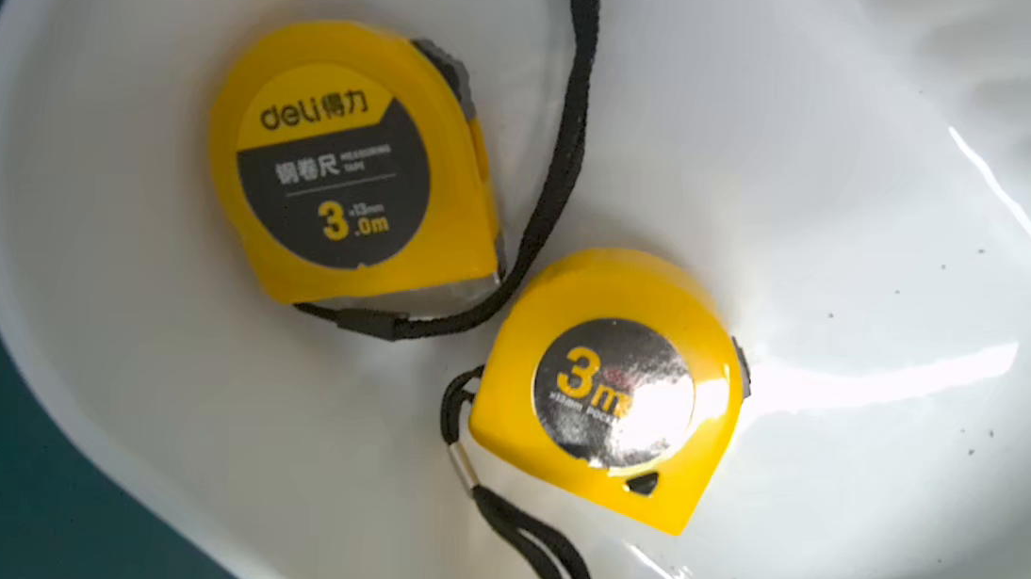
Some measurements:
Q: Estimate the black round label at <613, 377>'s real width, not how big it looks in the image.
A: Something like 35 mm.
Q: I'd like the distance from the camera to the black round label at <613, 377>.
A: About 139 mm.
